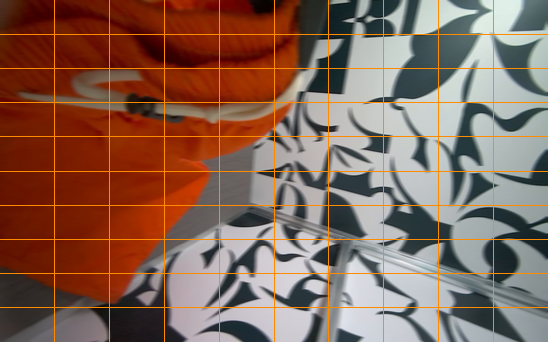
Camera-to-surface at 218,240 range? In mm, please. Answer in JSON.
{"value_mm": 607}
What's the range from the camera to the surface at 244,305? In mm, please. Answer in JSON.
{"value_mm": 414}
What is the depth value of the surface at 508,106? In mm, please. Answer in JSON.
{"value_mm": 499}
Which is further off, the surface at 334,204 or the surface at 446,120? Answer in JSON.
{"value": "surface at 334,204"}
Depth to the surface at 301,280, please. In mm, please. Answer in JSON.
{"value_mm": 503}
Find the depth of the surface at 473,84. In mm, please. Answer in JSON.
{"value_mm": 522}
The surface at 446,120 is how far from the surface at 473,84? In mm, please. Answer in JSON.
{"value_mm": 100}
